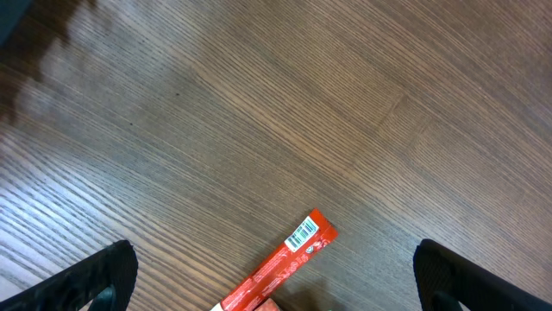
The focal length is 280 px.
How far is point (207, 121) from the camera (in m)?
0.239
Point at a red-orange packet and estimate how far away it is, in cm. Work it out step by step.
Pixel: (315, 233)
Edges: (264, 260), (284, 280)
Span in the image = √((284 - 264)² + (280 - 260)²) = 28 px
Actual span ≈ 2.7 cm
Depth = focal length · actual span / span in the image = 280 · 2.7 / 28 = 27.0 cm
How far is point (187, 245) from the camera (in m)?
0.253
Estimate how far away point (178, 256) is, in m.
0.253
